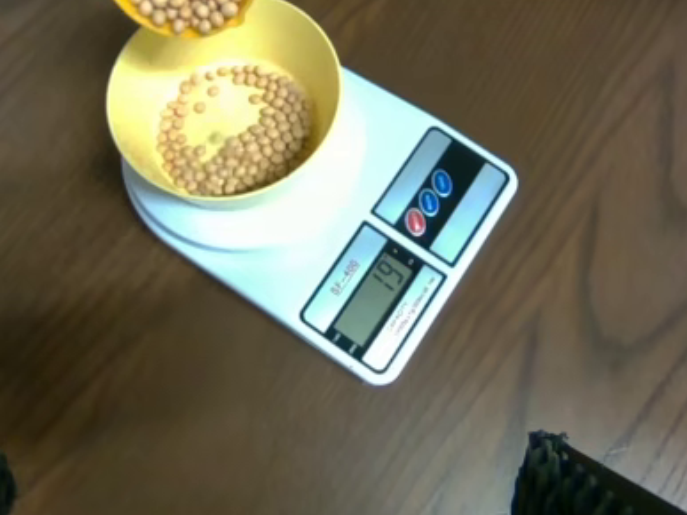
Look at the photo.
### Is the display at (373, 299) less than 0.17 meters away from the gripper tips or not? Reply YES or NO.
NO

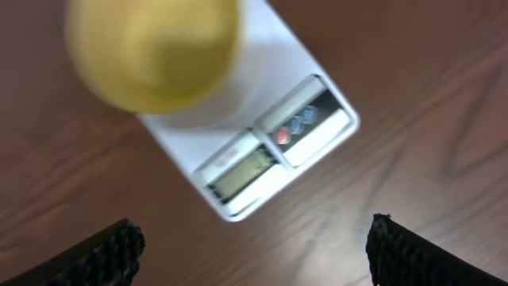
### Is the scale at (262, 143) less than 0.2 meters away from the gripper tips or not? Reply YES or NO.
YES

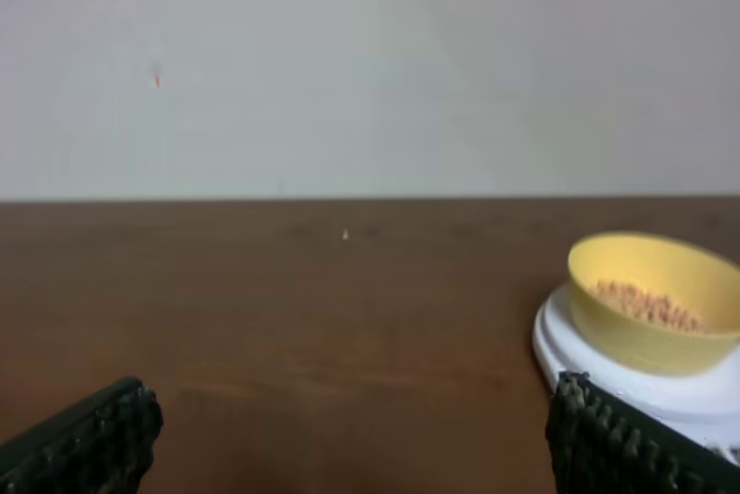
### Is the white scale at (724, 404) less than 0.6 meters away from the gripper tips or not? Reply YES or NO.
YES

